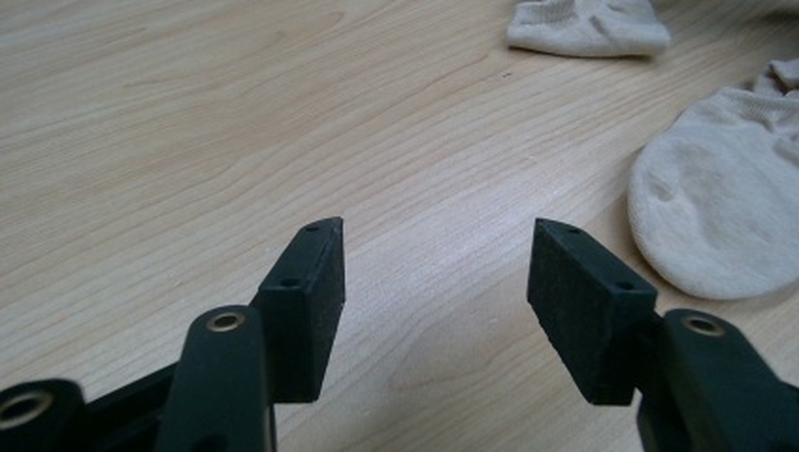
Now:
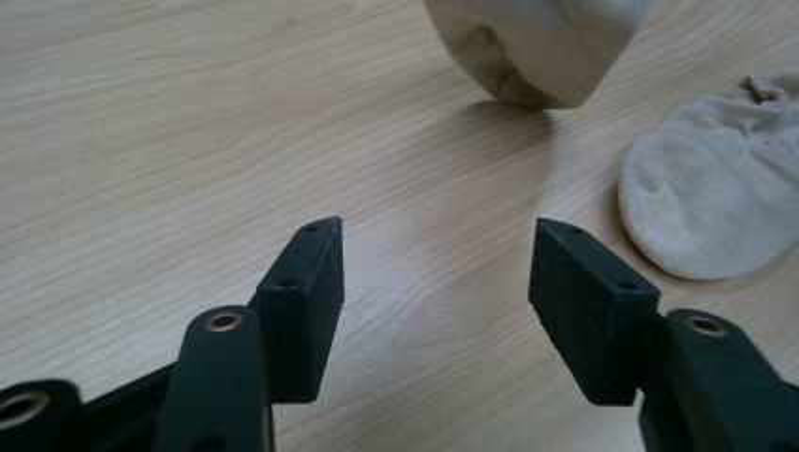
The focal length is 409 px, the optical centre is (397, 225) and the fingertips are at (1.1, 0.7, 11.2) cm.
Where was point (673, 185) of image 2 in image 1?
[689, 193]
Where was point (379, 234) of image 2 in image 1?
[373, 262]
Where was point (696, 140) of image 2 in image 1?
[713, 140]
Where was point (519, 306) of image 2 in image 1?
[522, 335]
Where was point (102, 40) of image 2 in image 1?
[93, 69]
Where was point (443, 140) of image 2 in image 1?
[440, 154]
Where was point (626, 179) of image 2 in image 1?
[636, 190]
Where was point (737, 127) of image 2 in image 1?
[760, 121]
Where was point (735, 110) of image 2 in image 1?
[758, 103]
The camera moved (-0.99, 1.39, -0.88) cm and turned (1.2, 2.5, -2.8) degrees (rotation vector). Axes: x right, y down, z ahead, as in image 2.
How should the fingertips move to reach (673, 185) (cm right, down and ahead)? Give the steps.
Match in image 1: (689, 193)
Lens distortion: small
Corrected for the turn = (689, 193) rotated by (-1.2, -2.5, 2.8) degrees = (664, 216)
Disparity in y = 216 − 185 = 31 px
Pixels from centre = 216 − 225 = -9 px
Depth = (focal length × move down − pixels from centre × move ahead) ÷ disparity = (409 × 1.39 − (-9) × (-0.88)) ÷ 31 = (568.51 − 7.92) ÷ 31 = 560.59 ÷ 31 = 18.1 cm
Right of the camera = (x − centre x) × depth ÷ focal length = (673 − 397) × 18.1 ÷ 409 = 12.2 cm
Down from the camera = (y − centre y) × depth ÷ focal length = (185 − 225) × 18.1 ÷ 409 = -1.8 cm
From the fingertips = (right, down, depth) − fingertips = (12.2, -1.8, 18.1) − (1.1, 0.7, 11.2) = (11.1, -2.5, 6.9) cm
Between the fingers? no
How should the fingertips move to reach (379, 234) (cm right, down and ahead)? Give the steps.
Match in image 1: (373, 262)
Lens distortion: small
Corrected for the turn = (373, 262) rotated by (-1.2, -2.5, 2.8) degrees = (353, 269)
Disparity in y = 269 − 234 = 35 px
Pixels from centre = 269 − 225 = 44 px
Depth = (focal length × move down − pixels from centre × move ahead) ÷ disparity = (409 × 1.39 − 44 × (-0.88)) ÷ 35 = (568.51 − (-38.72)) ÷ 35 = 607.23 ÷ 35 = 17.3 cm
Right of the camera = (x − centre x) × depth ÷ focal length = (379 − 397) × 17.3 ÷ 409 = -0.8 cm
Down from the camera = (y − centre y) × depth ÷ focal length = (234 − 225) × 17.3 ÷ 409 = 0.4 cm
From the fingertips = (right, down, depth) − fingertips = (-0.8, 0.4, 17.3) − (1.1, 0.7, 11.2) = (-1.9, -0.3, 6.1) cm
Between the fingers? no
